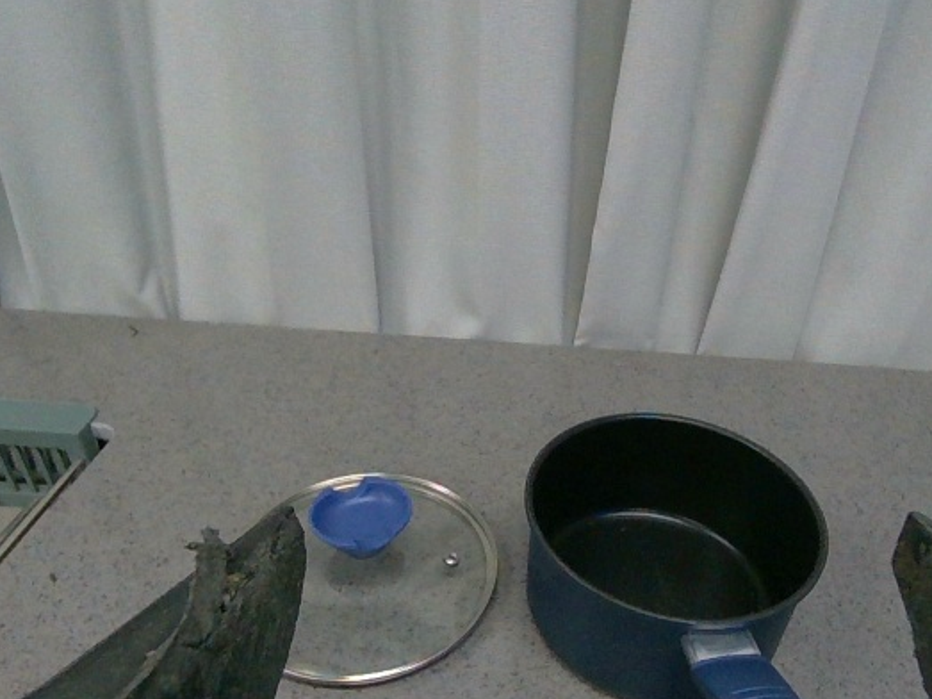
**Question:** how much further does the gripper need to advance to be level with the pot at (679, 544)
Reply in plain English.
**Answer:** Approx. 292 mm.

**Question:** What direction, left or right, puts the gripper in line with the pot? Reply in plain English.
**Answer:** The pot? right.

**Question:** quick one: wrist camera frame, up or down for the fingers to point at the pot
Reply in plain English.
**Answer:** Down, as the camera sees it.

